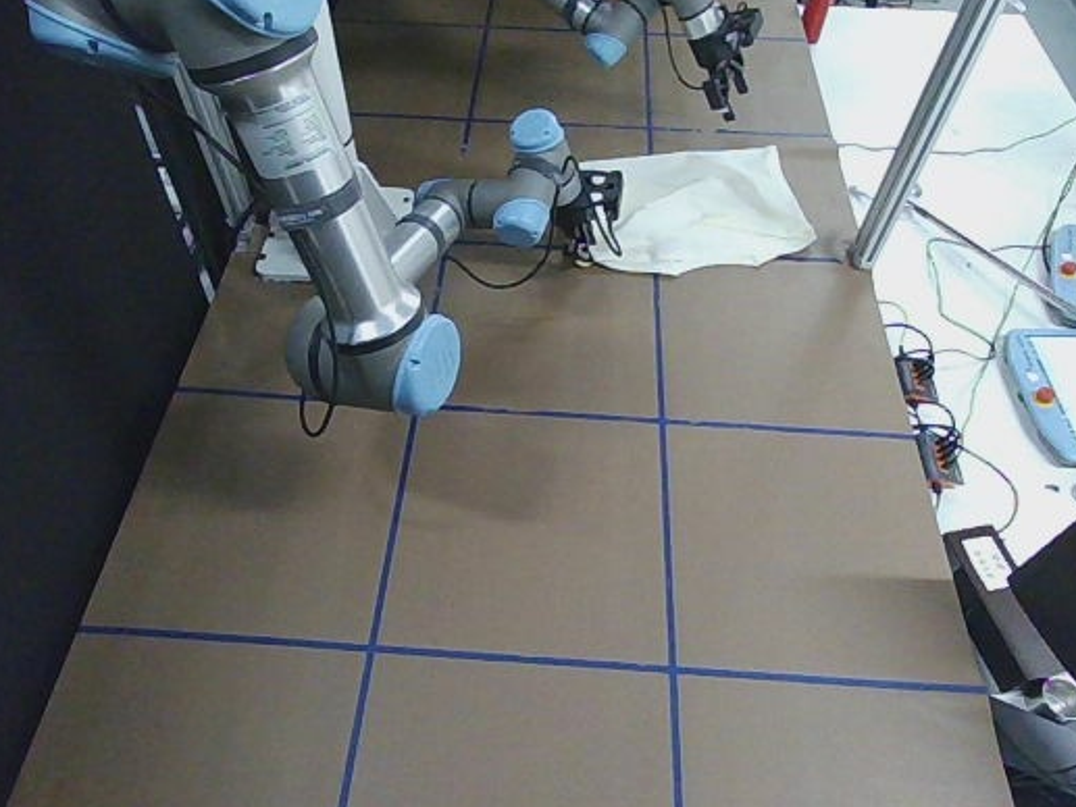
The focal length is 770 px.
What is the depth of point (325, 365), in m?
0.879
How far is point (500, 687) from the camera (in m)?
0.988
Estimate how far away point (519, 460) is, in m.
1.188
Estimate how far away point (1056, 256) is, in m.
1.567
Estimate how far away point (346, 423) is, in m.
1.228
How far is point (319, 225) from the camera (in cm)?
73.6
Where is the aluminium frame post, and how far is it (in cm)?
(927, 125), 119.0 cm
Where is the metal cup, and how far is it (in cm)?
(1066, 697), 106.1 cm
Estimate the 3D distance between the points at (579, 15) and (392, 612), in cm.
116.8
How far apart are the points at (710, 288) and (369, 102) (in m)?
0.902
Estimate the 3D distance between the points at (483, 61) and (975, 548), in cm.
148.9
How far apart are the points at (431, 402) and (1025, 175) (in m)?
1.644
